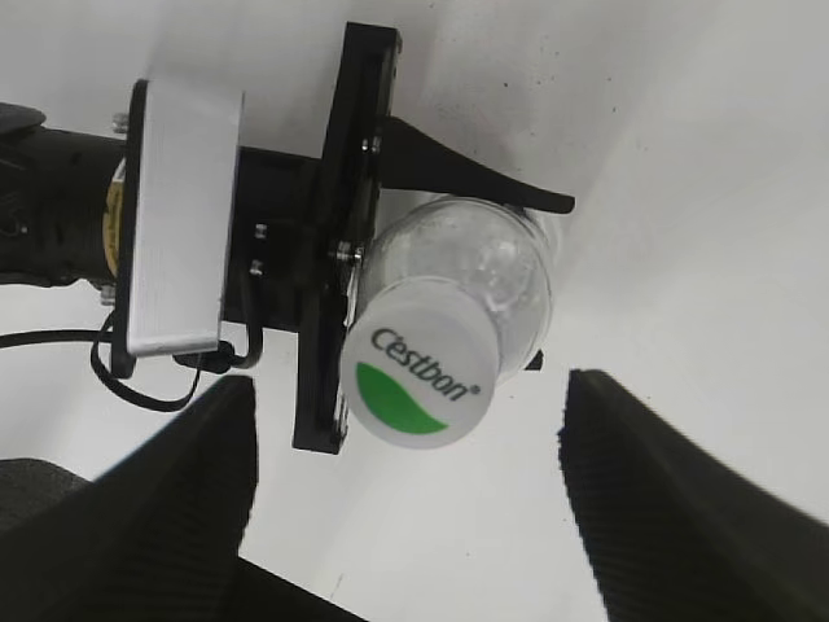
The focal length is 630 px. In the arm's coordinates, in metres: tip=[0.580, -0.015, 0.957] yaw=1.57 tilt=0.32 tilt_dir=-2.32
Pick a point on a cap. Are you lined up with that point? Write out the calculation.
Cap: pixel (417, 379)
Where the gripper would land: (416, 410)
Gap right in the image ≈ 0.001 m
Gap up in the image ≈ 0.006 m
Image right, in the arm's axes = (cos(yaw), sin(yaw)) = (cos(1.57), sin(1.57)) = (0.001, 1.000)
Image up, in the arm's axes = (-sin(yaw), cos(yaw)) = (-1.000, 0.001)
Move = gap right × image right + gap up × image up = 0.001 × (0.001, 1.000) + 0.006 × (-1.000, 0.001) = (-0.006, 0.001) m
Target = tip + move = (0.580, -0.015) + (-0.006, 0.001) = (0.574, -0.014) m
Distance to move = √((-0.006)² + 0.001²) = 0.006 m
Lined up (within 0.02 m)? 0.006 < 0.02, so yes
